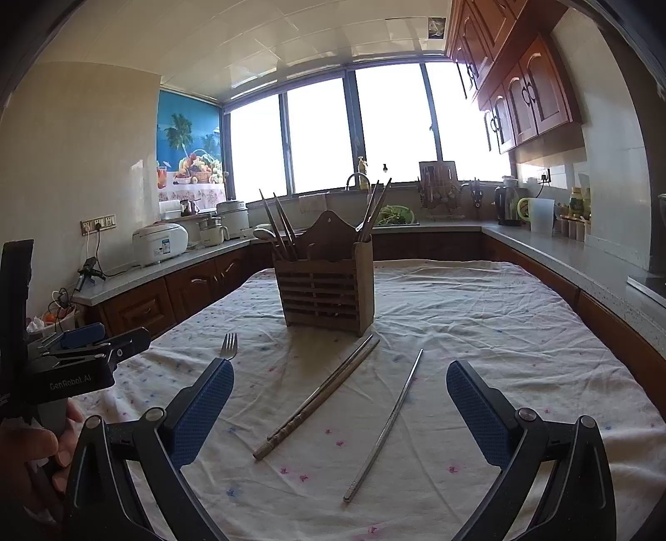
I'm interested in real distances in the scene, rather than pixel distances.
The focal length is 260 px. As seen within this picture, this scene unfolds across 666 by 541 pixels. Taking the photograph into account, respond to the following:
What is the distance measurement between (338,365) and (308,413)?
0.091 m

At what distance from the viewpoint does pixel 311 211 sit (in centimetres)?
199.4

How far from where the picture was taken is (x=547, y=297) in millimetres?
388

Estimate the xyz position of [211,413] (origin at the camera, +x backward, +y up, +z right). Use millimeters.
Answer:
(-85, -51, -51)

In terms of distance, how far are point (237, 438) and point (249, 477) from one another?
50 millimetres

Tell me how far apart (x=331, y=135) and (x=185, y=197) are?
4.490 ft

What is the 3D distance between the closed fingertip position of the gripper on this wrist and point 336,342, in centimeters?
24.3

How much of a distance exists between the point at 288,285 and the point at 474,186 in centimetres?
158.6

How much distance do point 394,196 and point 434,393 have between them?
5.817 feet

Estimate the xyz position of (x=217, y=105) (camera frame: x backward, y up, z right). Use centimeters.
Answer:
(-196.2, 188.7, -125.7)

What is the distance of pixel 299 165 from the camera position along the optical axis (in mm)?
2140

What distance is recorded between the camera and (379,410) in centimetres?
22.8

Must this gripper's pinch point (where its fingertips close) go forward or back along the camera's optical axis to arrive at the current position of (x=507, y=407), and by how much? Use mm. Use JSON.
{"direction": "back", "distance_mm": 62}

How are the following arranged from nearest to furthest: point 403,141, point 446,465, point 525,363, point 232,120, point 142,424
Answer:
point 142,424 < point 446,465 < point 525,363 < point 403,141 < point 232,120

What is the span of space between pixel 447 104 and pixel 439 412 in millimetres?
2284

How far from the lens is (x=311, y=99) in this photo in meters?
1.902

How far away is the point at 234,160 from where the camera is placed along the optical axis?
2.265 metres

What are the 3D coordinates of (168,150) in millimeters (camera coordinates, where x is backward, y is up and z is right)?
(-1514, 1091, -1369)

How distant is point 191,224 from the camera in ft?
5.541

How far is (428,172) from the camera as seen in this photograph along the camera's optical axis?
1524 mm

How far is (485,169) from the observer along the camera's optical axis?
1.657 metres

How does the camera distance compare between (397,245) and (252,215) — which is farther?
(252,215)

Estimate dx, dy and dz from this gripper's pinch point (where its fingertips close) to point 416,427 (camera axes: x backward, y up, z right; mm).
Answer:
(-71, -92, 70)

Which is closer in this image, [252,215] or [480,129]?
[480,129]

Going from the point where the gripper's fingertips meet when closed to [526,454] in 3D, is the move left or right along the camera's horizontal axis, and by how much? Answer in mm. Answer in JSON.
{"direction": "right", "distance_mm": 52}

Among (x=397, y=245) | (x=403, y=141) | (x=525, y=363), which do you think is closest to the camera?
(x=525, y=363)

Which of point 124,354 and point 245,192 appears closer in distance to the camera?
point 124,354
